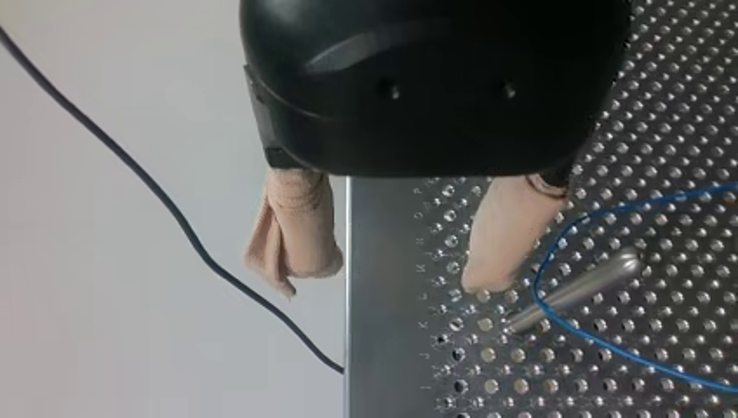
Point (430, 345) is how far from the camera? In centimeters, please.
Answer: That's 35.2 cm.
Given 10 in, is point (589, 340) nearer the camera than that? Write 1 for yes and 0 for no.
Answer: 0
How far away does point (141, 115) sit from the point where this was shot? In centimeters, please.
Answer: Estimated at 42.6 cm.
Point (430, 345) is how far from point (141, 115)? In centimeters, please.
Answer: That's roughly 29.0 cm.
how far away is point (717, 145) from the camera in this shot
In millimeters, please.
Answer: Maybe 427 mm.
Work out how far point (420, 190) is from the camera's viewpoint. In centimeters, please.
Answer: It's roughly 39.2 cm from the lens.
